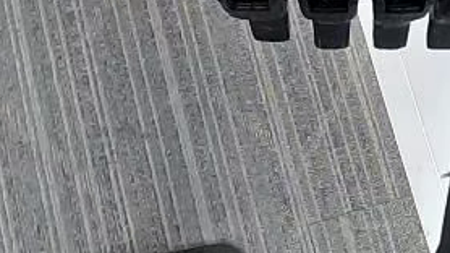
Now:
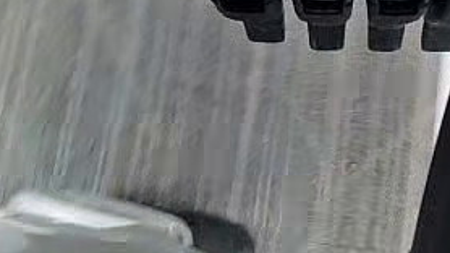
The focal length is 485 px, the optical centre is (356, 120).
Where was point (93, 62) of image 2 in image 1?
[2, 149]
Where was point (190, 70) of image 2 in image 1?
[104, 116]
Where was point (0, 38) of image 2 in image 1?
out of view
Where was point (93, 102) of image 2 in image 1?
[20, 188]
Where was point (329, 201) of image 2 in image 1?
[299, 182]
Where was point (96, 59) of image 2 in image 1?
[3, 145]
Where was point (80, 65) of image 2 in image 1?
out of view
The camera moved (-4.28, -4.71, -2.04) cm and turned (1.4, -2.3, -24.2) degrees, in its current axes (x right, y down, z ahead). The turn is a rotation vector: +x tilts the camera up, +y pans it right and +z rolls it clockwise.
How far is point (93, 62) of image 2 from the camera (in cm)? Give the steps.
Match in image 1: (2, 149)
Lens distortion: small
Without the rotation = (2, 149) rotated by (-1.4, 2.3, 24.2) degrees = (47, 20)
Disparity in x = 47 - 93 = -46 px
Pixels from centre = 47 - 356 = -309 px
Depth = (focal length * move right - pixels from centre * move ahead) / disparity = (485 * (-4.28) - (-309) * (-2.04)) / (-46) = (-2075.8 - 630.36) / (-46) = -2706.16 / (-46) = 58.8 cm
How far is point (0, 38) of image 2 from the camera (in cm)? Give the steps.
Match in image 1: out of view, so can't triangulate
Depth: about 56.5 cm
